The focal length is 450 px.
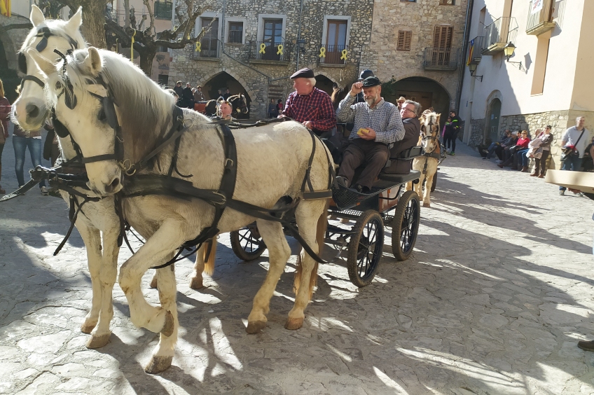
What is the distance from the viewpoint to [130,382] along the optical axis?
111 inches

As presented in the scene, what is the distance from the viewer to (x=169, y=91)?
10.5ft

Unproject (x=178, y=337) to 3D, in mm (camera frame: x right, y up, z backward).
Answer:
(-911, -1084, -3465)

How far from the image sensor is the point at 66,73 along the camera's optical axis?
236cm

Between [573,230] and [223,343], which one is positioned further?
[573,230]

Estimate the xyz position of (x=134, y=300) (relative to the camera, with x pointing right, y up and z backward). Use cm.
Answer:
(-99, -63, -273)

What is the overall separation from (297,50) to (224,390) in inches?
1095

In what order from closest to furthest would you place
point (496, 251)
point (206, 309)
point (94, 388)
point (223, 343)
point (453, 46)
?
point (94, 388)
point (223, 343)
point (206, 309)
point (496, 251)
point (453, 46)

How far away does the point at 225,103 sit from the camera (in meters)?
6.46

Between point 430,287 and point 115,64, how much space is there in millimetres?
3848

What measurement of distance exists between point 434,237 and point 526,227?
2.30 meters

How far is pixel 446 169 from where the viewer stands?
17.2 m

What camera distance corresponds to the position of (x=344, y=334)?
3.70 meters

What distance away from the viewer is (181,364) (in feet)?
10.2

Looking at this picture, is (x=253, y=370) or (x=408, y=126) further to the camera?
(x=408, y=126)

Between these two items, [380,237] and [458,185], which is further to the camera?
[458,185]

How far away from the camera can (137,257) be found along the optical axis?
2.67 m

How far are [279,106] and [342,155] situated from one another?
67.5ft

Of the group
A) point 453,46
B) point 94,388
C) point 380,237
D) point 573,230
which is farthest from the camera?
point 453,46

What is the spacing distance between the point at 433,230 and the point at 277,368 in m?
5.24

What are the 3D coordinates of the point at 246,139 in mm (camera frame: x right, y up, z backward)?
(-375, 432, -3316)

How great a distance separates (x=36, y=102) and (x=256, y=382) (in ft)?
7.49

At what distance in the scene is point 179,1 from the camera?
92.8 feet
